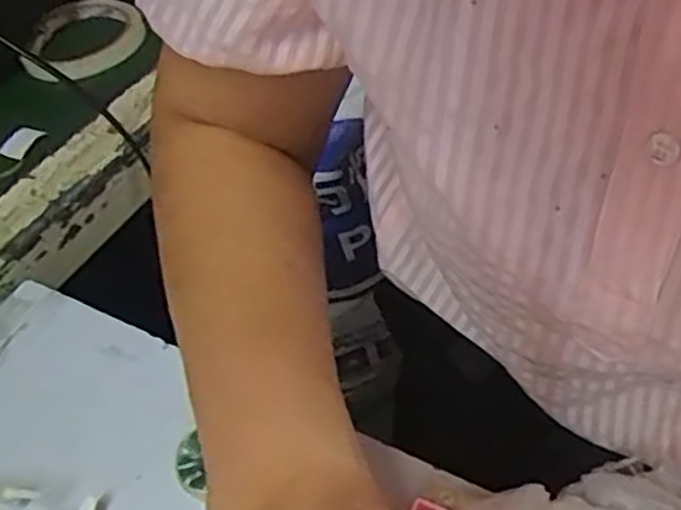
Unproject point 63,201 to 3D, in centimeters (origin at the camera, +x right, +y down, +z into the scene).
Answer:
(-16.8, -3.4, 47.9)

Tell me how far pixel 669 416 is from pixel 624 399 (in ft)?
0.07

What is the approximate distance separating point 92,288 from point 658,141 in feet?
1.32

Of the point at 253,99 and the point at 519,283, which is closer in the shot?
the point at 519,283

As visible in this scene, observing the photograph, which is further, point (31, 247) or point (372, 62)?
point (31, 247)

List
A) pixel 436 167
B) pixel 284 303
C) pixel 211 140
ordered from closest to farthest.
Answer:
1. pixel 436 167
2. pixel 284 303
3. pixel 211 140

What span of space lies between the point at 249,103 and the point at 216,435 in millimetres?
166

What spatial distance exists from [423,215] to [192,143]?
12.0cm

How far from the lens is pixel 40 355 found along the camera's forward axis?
16.44 inches

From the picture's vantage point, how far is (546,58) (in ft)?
0.74

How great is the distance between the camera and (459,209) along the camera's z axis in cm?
25.4

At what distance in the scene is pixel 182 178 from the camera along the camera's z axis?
347 mm

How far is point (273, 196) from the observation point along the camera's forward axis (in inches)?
13.26

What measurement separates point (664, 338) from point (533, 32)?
0.12 m

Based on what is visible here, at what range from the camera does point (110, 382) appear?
396 mm

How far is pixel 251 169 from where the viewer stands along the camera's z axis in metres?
0.34

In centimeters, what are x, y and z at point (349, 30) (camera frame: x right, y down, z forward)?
(0.3, -7.4, 24.0)

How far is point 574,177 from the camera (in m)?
0.24

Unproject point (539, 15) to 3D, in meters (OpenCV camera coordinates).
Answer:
(0.063, -0.076, 0.220)

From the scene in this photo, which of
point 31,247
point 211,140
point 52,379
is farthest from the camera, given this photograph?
point 31,247

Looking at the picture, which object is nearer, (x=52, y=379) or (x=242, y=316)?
(x=242, y=316)

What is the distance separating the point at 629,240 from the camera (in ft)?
0.80

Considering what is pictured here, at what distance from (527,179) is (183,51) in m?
0.16
